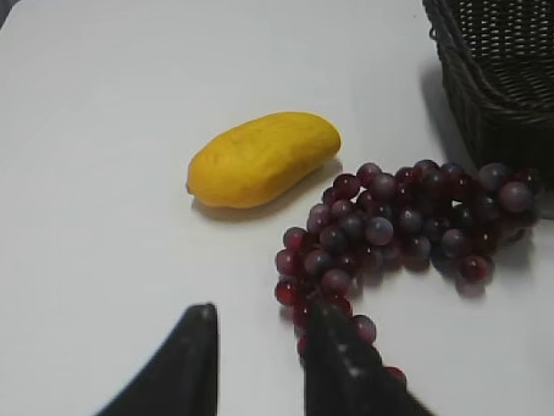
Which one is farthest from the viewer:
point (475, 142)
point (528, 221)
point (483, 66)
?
point (483, 66)

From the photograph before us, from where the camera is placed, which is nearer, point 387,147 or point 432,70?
point 387,147

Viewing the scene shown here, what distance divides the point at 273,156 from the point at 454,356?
6.71 inches

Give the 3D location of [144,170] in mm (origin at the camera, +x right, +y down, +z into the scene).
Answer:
(-105, -30, 471)

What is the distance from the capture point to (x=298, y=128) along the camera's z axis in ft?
1.413

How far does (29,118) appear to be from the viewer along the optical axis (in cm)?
51.2

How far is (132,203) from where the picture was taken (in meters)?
0.447

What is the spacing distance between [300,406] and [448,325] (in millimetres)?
107

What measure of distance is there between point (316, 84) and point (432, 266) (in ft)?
0.712

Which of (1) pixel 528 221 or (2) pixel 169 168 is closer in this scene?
(1) pixel 528 221

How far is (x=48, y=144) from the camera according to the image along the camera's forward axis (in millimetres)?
491

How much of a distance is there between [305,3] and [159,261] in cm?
36.8

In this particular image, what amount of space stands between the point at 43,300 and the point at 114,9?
376 millimetres

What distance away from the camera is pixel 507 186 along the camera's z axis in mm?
381

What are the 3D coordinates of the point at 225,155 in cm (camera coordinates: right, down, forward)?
(-3.6, -3.6, 41.4)

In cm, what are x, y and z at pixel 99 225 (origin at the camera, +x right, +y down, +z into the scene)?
(-12.9, 1.2, 43.2)

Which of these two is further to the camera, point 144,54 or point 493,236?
point 144,54

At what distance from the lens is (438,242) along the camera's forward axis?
398mm

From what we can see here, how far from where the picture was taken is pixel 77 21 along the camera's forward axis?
2.047 feet

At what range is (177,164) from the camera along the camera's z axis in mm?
476

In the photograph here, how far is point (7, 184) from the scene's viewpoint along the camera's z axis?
45.8 centimetres

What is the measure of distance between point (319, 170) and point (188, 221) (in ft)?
0.359

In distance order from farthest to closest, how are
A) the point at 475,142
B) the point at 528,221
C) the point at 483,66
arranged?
the point at 483,66
the point at 475,142
the point at 528,221
